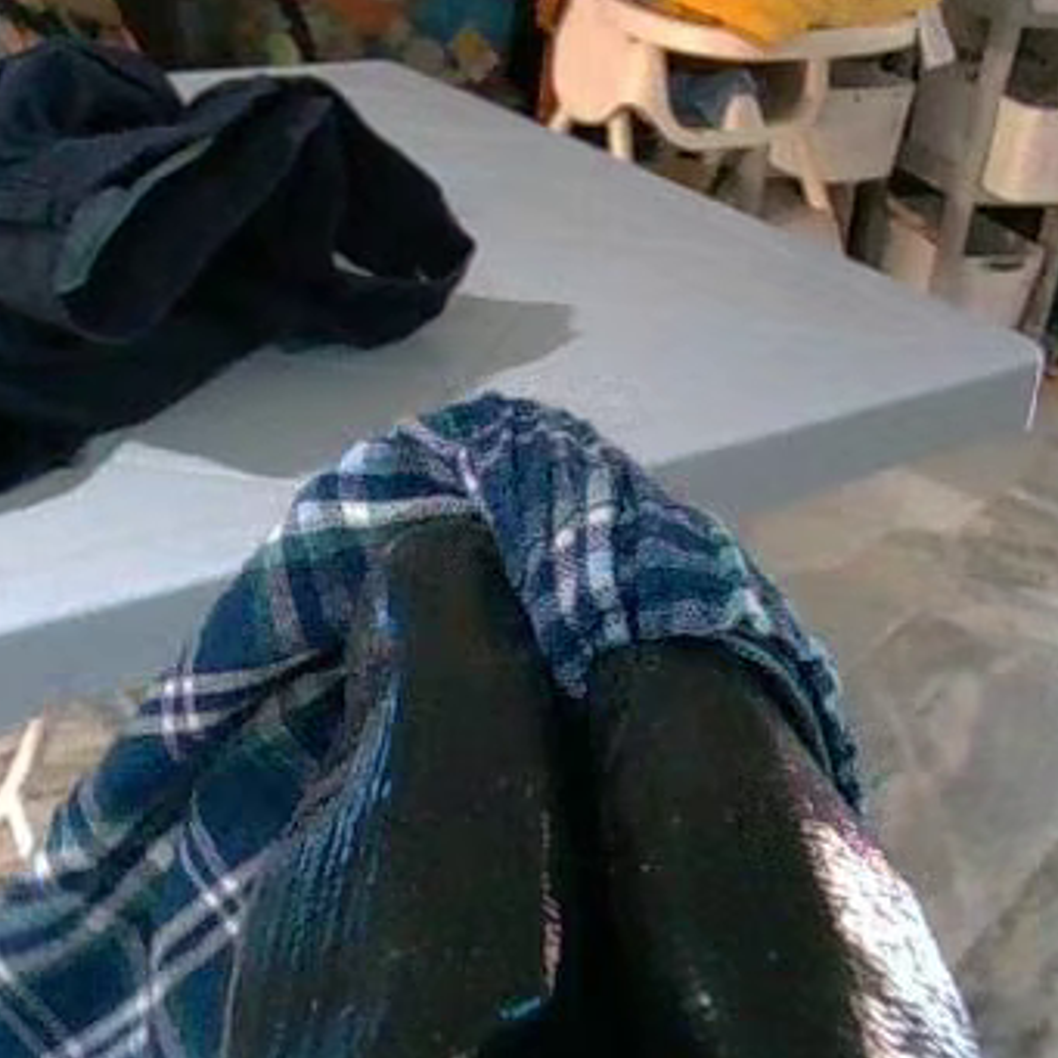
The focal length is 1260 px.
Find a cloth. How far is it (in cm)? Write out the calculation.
Position in the image: (107, 237)
Opposite edges: (20, 56), (157, 409)
Size in pixels = sqrt((157 - 20)^2 + (409 - 56)^2) = 379 px
True size ≈ 15.4 cm
Depth = focal length * true size / size in pixels = 1260 * 15.4 / 379 = 51.2 cm
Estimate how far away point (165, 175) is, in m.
0.501
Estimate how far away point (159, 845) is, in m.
0.129
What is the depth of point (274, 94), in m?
0.551
